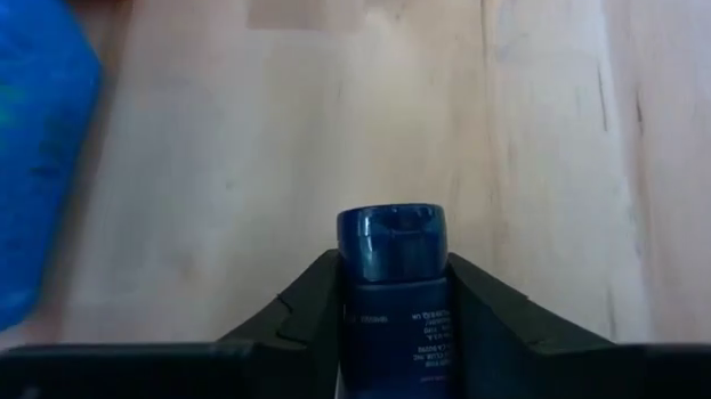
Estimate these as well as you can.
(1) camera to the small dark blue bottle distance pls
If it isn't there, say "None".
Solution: 3.4 in.
